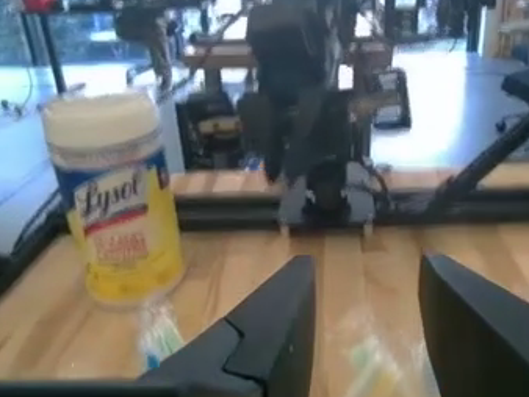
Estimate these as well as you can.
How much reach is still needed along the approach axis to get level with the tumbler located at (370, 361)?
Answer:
~10.9 inches.
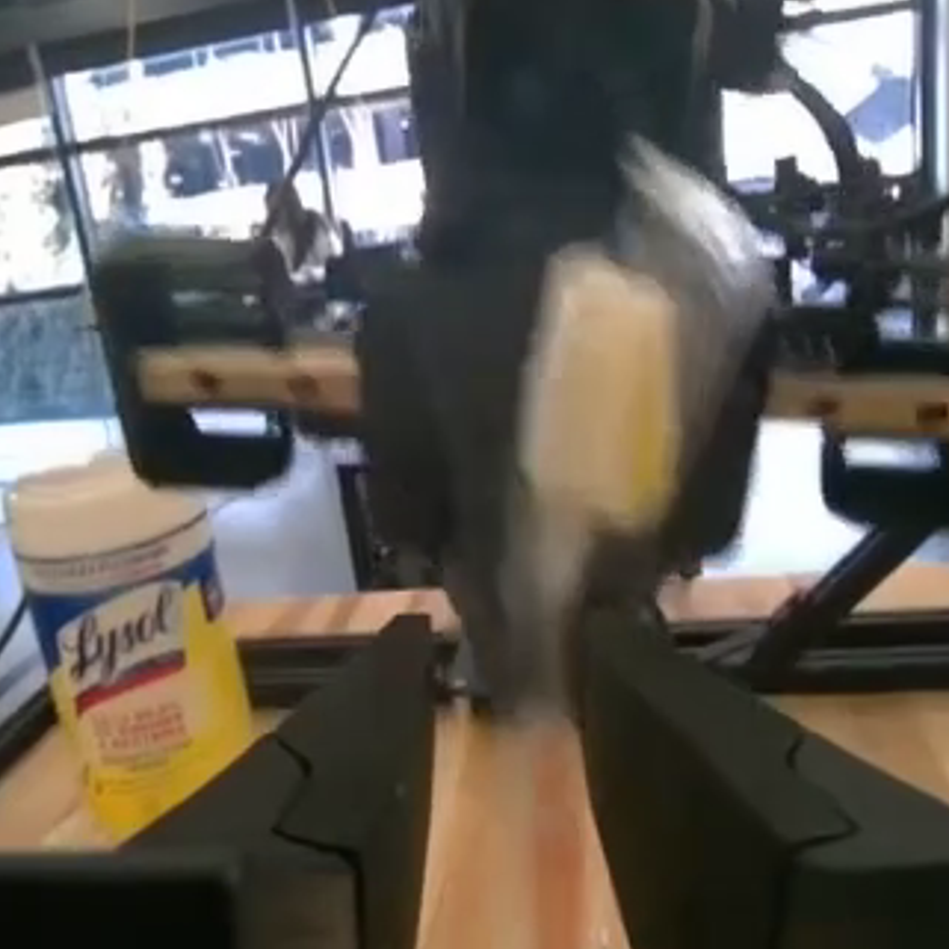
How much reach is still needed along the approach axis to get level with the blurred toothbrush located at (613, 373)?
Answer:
~0.5 inches.
